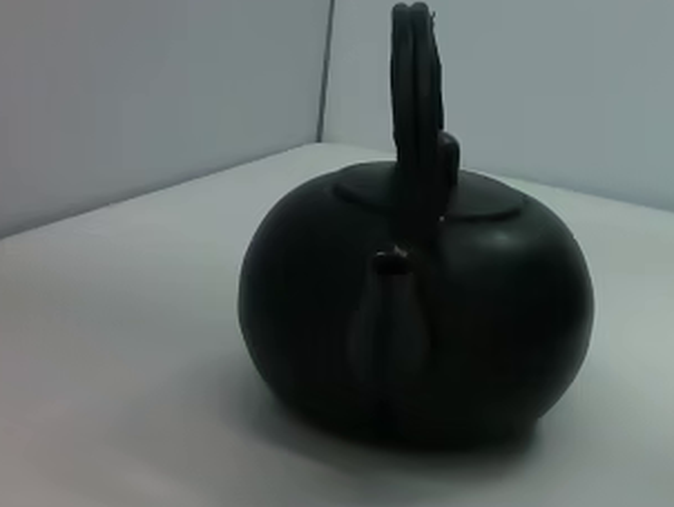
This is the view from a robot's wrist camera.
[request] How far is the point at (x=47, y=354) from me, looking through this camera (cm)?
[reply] The camera is 56 centimetres from the point at (x=47, y=354).
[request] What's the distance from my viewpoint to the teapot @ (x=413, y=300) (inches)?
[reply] About 17 inches.
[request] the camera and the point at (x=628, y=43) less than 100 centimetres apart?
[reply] yes
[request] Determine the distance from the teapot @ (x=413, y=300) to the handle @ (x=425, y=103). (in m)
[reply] They're about 0.08 metres apart.
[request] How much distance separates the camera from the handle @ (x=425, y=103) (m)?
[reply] It's 0.48 metres away.
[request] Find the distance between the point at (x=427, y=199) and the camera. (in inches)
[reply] Depth: 19 inches.
